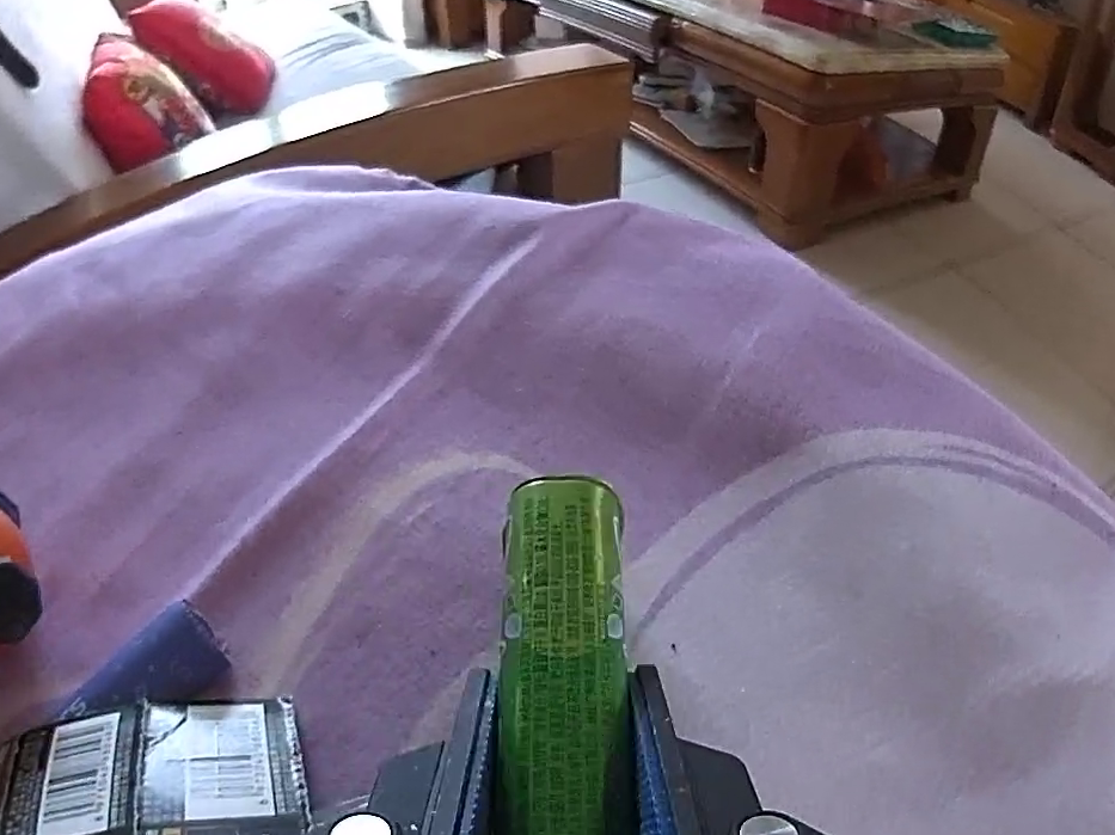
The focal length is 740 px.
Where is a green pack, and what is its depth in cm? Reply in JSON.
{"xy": [562, 631], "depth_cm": 10.9}
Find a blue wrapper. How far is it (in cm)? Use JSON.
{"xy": [165, 667], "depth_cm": 13.1}
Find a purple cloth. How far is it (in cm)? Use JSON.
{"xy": [906, 619], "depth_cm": 13.2}
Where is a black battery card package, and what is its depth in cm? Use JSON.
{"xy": [69, 798], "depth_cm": 10.5}
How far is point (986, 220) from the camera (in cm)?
160.9
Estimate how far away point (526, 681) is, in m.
0.106
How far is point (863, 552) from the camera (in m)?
0.142
